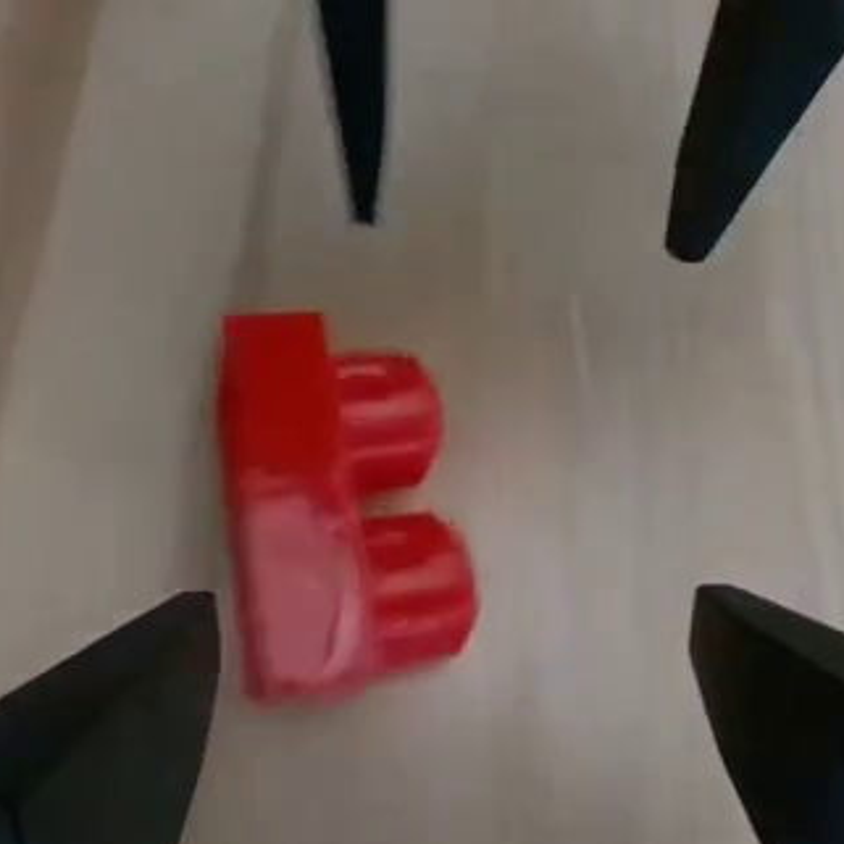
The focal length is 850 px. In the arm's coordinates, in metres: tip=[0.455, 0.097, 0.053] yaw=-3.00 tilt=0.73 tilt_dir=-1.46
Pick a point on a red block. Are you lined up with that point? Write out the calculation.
Red block: at (356, 582)
Where the gripper would land if it went straight down: (431, 663)
Error right in the image ≈ -0.013 m
Error up in the image ≈ 0.010 m
Image right, in the arm's axes = (cos(yaw), sin(yaw)) = (cos(-3.00), sin(-3.00)) = (-0.990, -0.141)
Image up, in the arm's axes = (-sin(yaw), cos(yaw)) = (0.141, -0.990)
Move = error right × image right + error up × image up = -0.013 × (-0.990, -0.141) + 0.010 × (0.141, -0.990) = (0.014, -0.008) m
New position = tip + move = (0.455, 0.097) + (0.014, -0.008) = (0.469, 0.089) m
Distance to move = √(0.014² + (-0.008)²) = 0.016 m
Lined up (within 0.02 m)? 0.016 < 0.02, so yes
